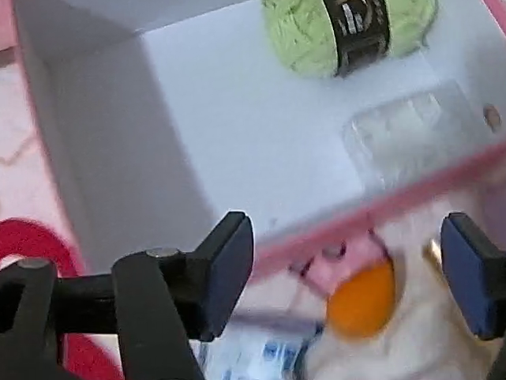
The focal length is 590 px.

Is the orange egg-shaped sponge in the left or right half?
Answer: Right.
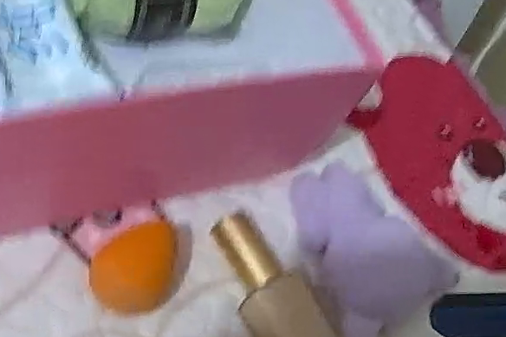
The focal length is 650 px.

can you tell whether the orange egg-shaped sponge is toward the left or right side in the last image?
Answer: Left.
